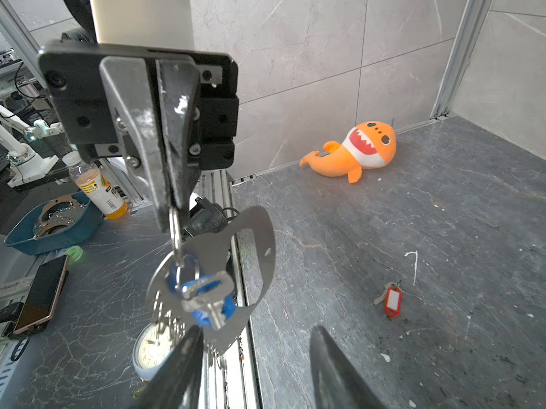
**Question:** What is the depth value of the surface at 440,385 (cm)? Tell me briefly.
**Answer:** Along the camera's viewing axis, the surface at 440,385 is 32.3cm out.

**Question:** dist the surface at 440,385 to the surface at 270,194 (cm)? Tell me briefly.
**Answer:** A straight line from the surface at 440,385 to the surface at 270,194 would be 45.9cm long.

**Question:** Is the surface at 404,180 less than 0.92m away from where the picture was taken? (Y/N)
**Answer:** Y

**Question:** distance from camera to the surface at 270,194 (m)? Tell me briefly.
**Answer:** In this image, the depth of the surface at 270,194 is roughly 0.629m.

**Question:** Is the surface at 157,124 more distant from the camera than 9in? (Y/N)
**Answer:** N

